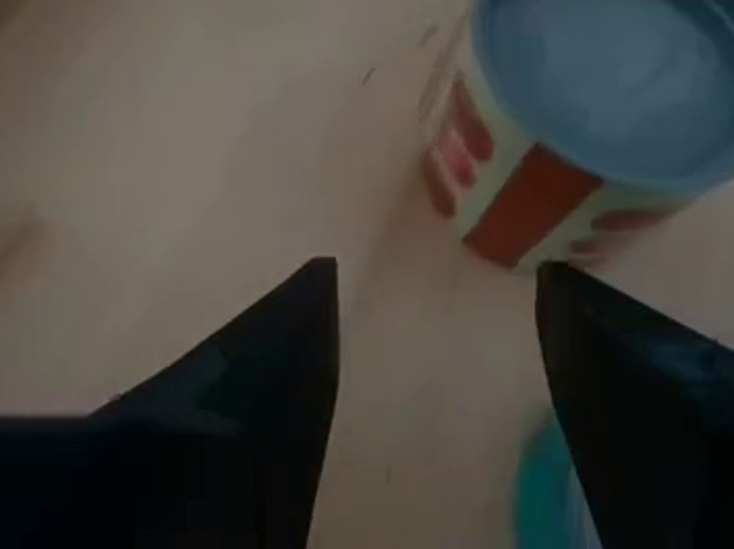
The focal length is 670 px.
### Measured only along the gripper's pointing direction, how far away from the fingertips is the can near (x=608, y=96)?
2.9 centimeters

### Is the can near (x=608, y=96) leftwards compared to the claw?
no

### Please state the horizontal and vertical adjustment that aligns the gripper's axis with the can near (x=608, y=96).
right: 3.1 centimeters, up: 2.7 centimeters

